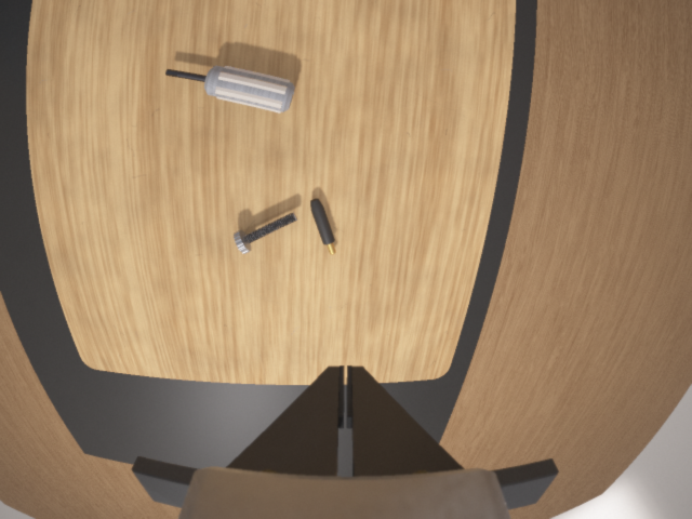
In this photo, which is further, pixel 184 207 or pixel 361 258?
pixel 361 258

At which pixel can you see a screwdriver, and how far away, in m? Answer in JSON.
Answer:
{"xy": [243, 87], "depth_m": 0.205}

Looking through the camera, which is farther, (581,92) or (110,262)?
(581,92)

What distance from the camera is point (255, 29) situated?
0.208 m

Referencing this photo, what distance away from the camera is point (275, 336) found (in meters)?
0.318

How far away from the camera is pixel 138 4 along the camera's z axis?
182 millimetres

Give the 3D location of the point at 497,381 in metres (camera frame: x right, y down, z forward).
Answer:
(0.813, 0.651, 1.653)

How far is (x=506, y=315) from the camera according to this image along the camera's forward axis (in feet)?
4.794

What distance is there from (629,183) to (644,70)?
1.869ft

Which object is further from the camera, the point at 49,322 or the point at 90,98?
the point at 49,322

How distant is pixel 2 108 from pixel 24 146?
0.051m

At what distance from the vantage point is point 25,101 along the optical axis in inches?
7.55

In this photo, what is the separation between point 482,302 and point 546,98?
1.163 m

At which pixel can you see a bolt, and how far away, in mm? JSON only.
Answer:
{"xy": [261, 231], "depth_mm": 261}

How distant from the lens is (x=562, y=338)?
5.245 ft

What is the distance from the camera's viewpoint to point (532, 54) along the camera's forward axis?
0.762ft

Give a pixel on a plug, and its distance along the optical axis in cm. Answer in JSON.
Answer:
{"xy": [322, 224], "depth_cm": 26.7}

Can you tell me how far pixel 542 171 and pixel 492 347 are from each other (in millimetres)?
853

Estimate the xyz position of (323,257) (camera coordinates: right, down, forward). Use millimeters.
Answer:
(-19, -1, 290)

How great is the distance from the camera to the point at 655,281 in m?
1.559
